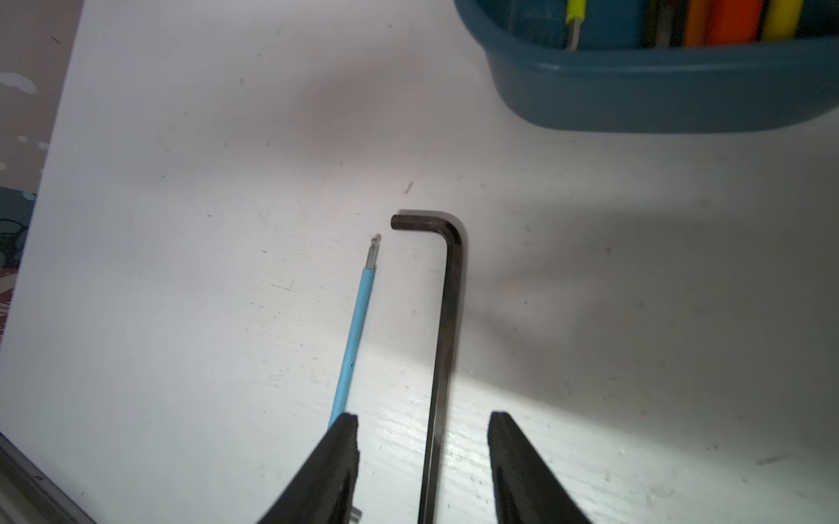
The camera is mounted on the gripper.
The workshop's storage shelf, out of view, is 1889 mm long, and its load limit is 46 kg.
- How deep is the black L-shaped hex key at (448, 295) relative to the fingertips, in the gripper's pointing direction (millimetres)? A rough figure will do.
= 67
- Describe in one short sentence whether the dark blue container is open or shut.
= The dark blue container is open at the top.
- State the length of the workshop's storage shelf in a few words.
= 1889 mm
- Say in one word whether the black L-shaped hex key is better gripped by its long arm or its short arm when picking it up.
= Long
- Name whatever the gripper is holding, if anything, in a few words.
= Nothing
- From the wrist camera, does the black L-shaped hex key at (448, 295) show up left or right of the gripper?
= right
